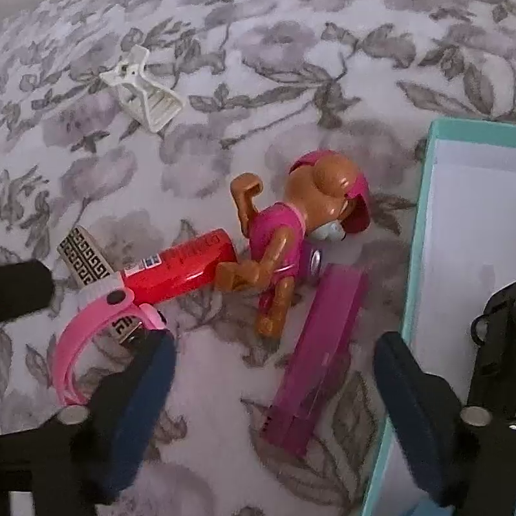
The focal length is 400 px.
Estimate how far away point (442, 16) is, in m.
0.24
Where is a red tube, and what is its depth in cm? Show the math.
Position in the image: (178, 271)
Edges: (171, 248), (189, 291)
Size in pixels = √((189 - 171)² + (291 - 248)²) = 47 px
True size ≈ 2.0 cm
Depth = focal length × true size / size in pixels = 400 × 2.0 / 47 = 17.0 cm
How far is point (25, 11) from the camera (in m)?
0.56
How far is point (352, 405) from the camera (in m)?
0.14
